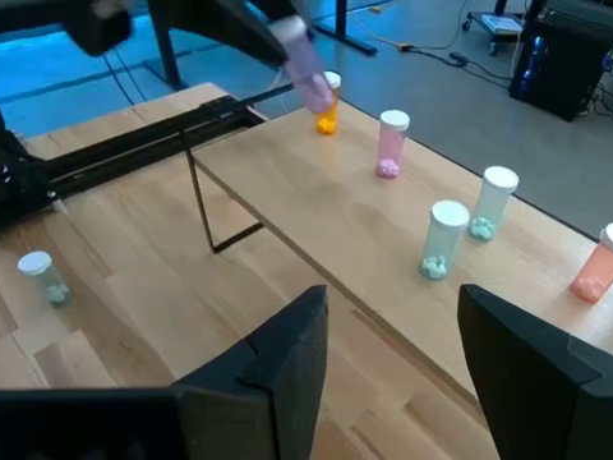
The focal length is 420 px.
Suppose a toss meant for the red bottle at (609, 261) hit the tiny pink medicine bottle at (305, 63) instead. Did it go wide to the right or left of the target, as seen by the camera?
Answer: left
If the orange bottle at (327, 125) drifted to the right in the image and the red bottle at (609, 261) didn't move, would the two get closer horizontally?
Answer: yes
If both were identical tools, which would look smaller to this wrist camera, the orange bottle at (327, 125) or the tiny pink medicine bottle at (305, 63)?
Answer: the orange bottle
